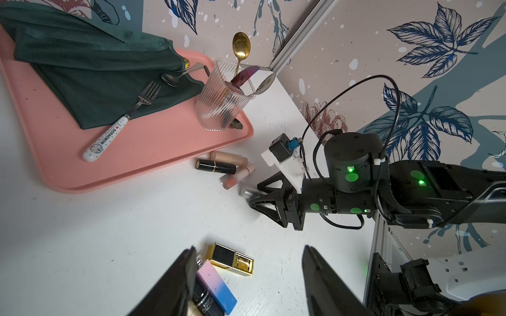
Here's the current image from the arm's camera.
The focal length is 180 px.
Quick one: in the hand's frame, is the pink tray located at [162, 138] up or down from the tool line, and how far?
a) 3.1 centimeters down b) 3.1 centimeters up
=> a
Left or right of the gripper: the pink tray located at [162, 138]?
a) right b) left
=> b
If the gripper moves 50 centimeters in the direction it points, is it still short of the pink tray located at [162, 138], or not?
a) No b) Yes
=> a
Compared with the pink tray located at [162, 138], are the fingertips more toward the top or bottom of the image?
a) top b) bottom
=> b
